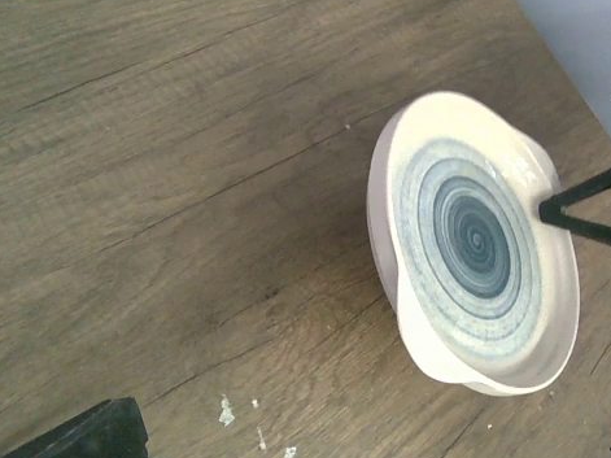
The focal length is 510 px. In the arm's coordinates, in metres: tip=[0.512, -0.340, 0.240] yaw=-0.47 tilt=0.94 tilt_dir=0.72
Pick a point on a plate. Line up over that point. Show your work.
Plate: at (475, 252)
Spot straight below the gripper: (195, 453)
Offset right in the image ≈ 0.141 m
Offset up in the image ≈ 0.115 m
Image right, in the arm's axes = (cos(yaw), sin(yaw)) = (cos(-0.47), sin(-0.47)) = (0.892, -0.453)
Image up, in the arm's axes = (-sin(yaw), cos(yaw)) = (0.453, 0.892)
Move = offset right * image right + offset up * image up = 0.141 * (0.892, -0.453) + 0.115 * (0.453, 0.892) = (0.178, 0.039) m
New position = tip + move = (0.512, -0.340) + (0.178, 0.039) = (0.690, -0.301) m
Distance to move = sqrt(0.178^2 + 0.039^2) = 0.182 m
Lined up already (within 0.02 m)? 0.182 >= 0.02, so no
